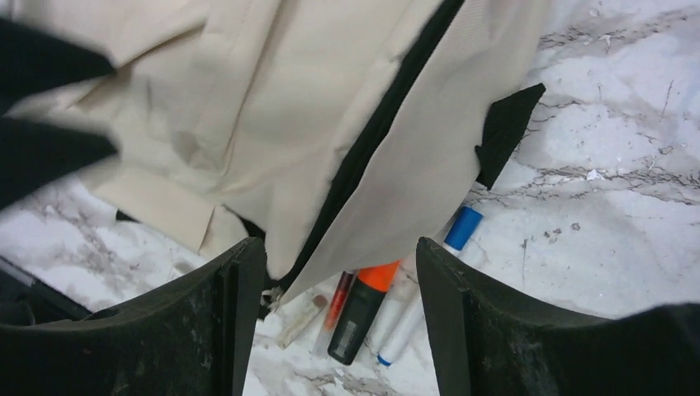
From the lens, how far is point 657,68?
0.230 m

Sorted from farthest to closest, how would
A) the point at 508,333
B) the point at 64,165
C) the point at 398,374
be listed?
the point at 398,374, the point at 64,165, the point at 508,333

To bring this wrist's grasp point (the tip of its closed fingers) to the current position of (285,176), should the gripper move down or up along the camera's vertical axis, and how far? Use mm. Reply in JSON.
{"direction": "up", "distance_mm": 34}

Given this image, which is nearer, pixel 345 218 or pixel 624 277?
pixel 345 218

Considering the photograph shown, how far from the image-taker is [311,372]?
0.325 metres

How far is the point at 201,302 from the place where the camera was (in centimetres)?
8.7

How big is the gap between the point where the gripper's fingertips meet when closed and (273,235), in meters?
0.066

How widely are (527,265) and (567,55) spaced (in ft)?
0.493

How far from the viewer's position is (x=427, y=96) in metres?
0.165

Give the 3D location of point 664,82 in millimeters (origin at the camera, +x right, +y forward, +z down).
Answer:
(202, 230, -76)

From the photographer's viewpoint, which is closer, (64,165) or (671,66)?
(64,165)

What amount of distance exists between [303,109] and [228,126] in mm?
56

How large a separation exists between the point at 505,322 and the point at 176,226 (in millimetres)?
315

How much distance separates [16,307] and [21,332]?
521 mm

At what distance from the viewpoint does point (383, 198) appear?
0.620 feet

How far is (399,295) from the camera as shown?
29.4 centimetres

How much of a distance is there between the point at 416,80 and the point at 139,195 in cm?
28.5

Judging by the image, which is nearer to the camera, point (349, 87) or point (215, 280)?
point (215, 280)

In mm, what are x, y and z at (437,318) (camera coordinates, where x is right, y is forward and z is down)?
(27, 111, 37)

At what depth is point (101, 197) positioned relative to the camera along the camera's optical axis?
0.337 m

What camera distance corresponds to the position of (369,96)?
15.4cm

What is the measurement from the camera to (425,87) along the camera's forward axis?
0.515 ft

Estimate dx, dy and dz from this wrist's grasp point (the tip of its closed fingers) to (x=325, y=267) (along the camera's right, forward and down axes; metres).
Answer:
(-0.009, 0.044, 0.017)

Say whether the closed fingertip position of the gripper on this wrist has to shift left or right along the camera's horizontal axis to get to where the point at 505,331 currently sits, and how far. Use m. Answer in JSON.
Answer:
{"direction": "right", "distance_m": 0.032}

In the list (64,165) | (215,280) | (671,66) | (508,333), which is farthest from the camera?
(671,66)

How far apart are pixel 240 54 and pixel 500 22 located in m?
0.159

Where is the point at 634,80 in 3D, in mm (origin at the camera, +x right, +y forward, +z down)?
(187, 234, -79)
